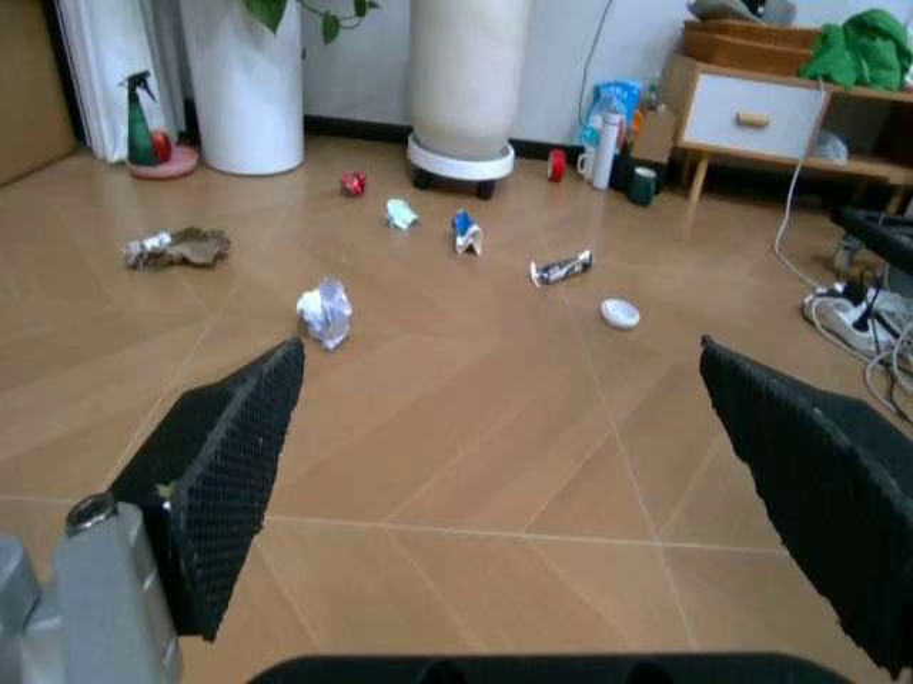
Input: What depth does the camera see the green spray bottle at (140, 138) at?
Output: 139.9 centimeters
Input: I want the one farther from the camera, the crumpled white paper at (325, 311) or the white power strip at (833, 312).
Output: The white power strip
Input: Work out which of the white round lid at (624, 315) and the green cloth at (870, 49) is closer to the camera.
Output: The white round lid
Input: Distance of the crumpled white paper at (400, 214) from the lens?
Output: 135.1 centimeters
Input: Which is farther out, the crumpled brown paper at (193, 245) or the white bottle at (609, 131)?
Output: The white bottle
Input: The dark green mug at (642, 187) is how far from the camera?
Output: 168.4 centimeters
